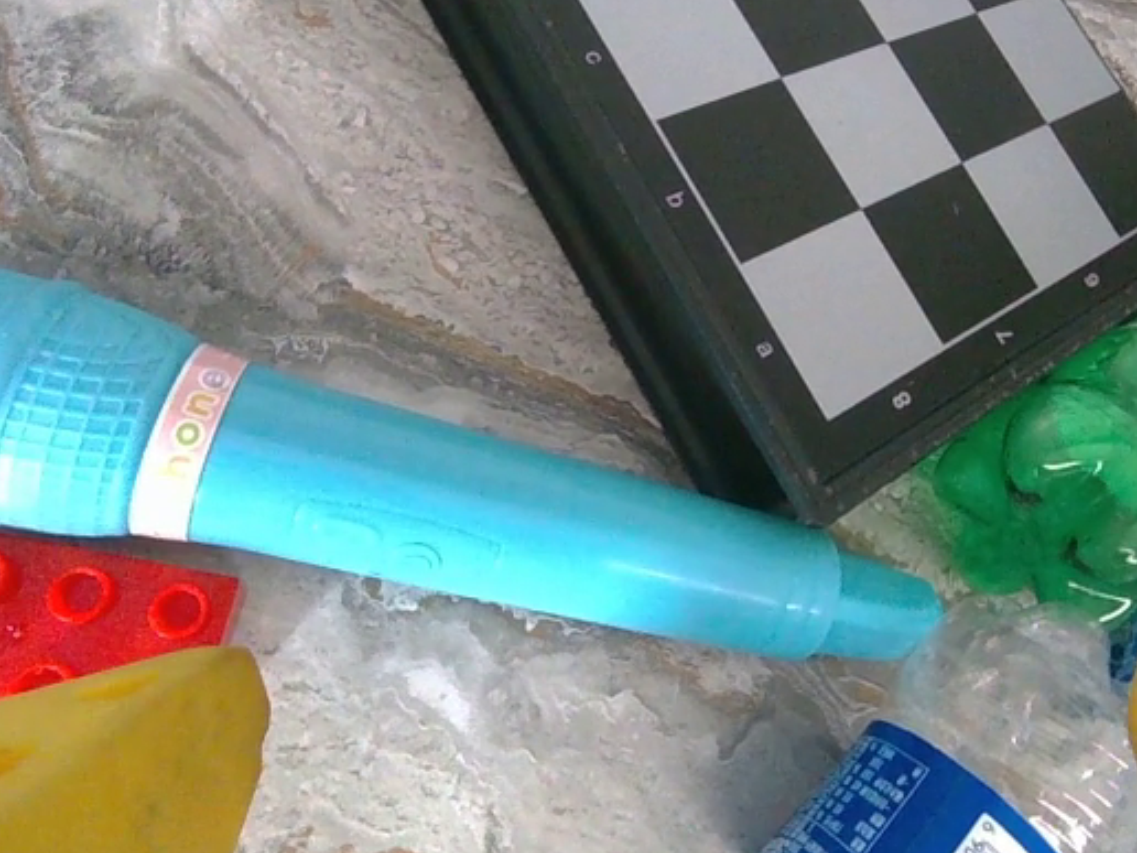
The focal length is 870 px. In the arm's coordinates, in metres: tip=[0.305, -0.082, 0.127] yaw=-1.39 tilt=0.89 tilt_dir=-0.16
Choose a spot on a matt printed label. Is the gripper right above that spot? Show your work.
Matt printed label: at (181, 437)
Going straight down, the gripper lands at: (499, 699)
Offset right in the image ≈ -0.066 m
Offset up in the image ≈ 0.041 m
Image right, in the arm's axes = (cos(yaw), sin(yaw)) = (cos(-1.39), sin(-1.39)) = (0.180, -0.984)
Image up, in the arm's axes = (-sin(yaw), cos(yaw)) = (0.984, 0.180)
Move = offset right × image right + offset up × image up = -0.066 × (0.180, -0.984) + 0.041 × (0.984, 0.180) = (0.028, 0.072) m
Target = tip + move = (0.305, -0.082) + (0.028, 0.072) = (0.333, -0.010) m
Length of the move = √(0.028² + 0.072²) = 0.077 m
Lined up (within 0.02 m)? 0.077 ≥ 0.02, so no
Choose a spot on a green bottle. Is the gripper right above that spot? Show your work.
Green bottle: at (1083, 497)
Going straight down, the gripper lands at: (499, 699)
Offset right in the image ≈ 0.121 m
Offset up in the image ≈ 0.045 m
Image right, in the arm's axes = (cos(yaw), sin(yaw)) = (cos(-1.39), sin(-1.39)) = (0.180, -0.984)
Image up, in the arm's axes = (-sin(yaw), cos(yaw)) = (0.984, 0.180)
Move = offset right × image right + offset up × image up = 0.121 × (0.180, -0.984) + 0.045 × (0.984, 0.180) = (0.066, -0.111) m
Target = tip + move = (0.305, -0.082) + (0.066, -0.111) = (0.371, -0.193) m
Length of the move = √(0.066² + (-0.111)²) = 0.129 m
Lined up (within 0.02 m)? 0.129 ≥ 0.02, so no
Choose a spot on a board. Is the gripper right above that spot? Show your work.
Board: at (842, 173)
Going straight down, the gripper lands at: (499, 699)
Offset right in the image ≈ 0.068 m
Offset up in the image ≈ 0.125 m
Image right, in the arm's axes = (cos(yaw), sin(yaw)) = (cos(-1.39), sin(-1.39)) = (0.180, -0.984)
Image up, in the arm's axes = (-sin(yaw), cos(yaw)) = (0.984, 0.180)
Move = offset right × image right + offset up × image up = 0.068 × (0.180, -0.984) + 0.125 × (0.984, 0.180) = (0.135, -0.044) m
Target = tip + move = (0.305, -0.082) + (0.135, -0.044) = (0.440, -0.126) m
Length of the move = √(0.135² + (-0.044)²) = 0.142 m
Lined up (within 0.02 m)? 0.142 ≥ 0.02, so no
